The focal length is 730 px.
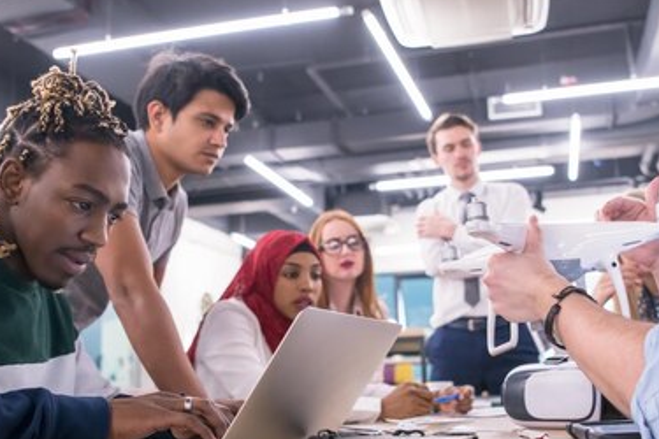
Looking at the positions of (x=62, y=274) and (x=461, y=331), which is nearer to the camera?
(x=62, y=274)

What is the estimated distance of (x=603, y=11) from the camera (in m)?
6.74

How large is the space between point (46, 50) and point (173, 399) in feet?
16.2

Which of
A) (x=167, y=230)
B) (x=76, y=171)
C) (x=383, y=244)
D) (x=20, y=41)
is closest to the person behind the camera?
(x=76, y=171)

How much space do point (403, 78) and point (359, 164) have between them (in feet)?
10.0

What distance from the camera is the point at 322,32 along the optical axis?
6.88 meters

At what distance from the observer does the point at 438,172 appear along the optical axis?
9.16 metres

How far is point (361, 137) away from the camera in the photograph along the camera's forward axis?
7797mm

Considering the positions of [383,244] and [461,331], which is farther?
[383,244]

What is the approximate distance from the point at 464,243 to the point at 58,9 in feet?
11.9

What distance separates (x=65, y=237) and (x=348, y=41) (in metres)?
6.03

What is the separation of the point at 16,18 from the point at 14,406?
493 centimetres

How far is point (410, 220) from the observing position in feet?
38.2

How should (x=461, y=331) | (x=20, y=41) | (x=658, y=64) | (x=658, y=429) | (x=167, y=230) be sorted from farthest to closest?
(x=20, y=41)
(x=658, y=64)
(x=461, y=331)
(x=167, y=230)
(x=658, y=429)

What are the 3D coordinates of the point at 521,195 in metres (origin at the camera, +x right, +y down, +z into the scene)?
(0.96, -0.12, 3.66)

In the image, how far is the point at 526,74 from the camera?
7729mm

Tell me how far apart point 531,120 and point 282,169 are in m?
2.86

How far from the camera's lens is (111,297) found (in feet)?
6.34

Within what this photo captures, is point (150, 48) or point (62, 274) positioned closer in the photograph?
point (62, 274)

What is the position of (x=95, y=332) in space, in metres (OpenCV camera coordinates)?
(-2.88, 1.41, 9.11)

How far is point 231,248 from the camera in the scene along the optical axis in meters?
12.3

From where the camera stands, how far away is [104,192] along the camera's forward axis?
1.33 m

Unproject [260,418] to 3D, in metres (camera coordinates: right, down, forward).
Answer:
(-0.09, 0.27, 0.97)
